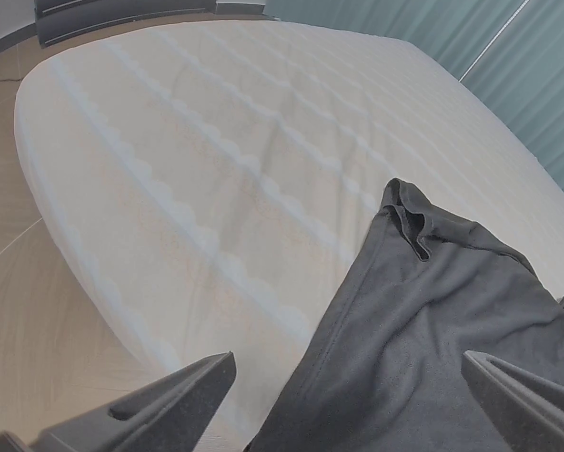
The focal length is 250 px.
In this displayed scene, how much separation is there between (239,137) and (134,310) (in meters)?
0.18

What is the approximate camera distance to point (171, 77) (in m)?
0.27

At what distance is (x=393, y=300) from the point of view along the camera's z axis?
175 mm

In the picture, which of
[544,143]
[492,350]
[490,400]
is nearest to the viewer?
[490,400]

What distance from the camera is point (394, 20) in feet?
3.93

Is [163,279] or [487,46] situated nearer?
[163,279]

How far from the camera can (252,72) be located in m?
0.33

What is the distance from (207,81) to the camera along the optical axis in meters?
0.29

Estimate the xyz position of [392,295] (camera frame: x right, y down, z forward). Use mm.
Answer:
(86, 56, 178)

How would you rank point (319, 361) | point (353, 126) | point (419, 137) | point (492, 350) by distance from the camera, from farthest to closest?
point (419, 137)
point (353, 126)
point (492, 350)
point (319, 361)

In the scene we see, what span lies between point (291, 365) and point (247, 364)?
2.9cm

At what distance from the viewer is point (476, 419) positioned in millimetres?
129

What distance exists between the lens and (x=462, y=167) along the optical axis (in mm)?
367

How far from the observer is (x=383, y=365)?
147mm

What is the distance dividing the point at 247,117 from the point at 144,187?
0.438 ft

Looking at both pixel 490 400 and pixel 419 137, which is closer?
pixel 490 400

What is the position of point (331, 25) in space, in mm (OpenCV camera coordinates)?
(272, -1471, 1510)

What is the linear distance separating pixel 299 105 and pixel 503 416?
0.35 meters

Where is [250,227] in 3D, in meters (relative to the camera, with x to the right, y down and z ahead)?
(-0.025, 0.001, 0.197)

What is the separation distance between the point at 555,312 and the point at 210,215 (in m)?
0.49

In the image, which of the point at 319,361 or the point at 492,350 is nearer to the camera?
the point at 319,361

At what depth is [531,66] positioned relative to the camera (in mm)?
759

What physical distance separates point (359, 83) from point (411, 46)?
935 millimetres
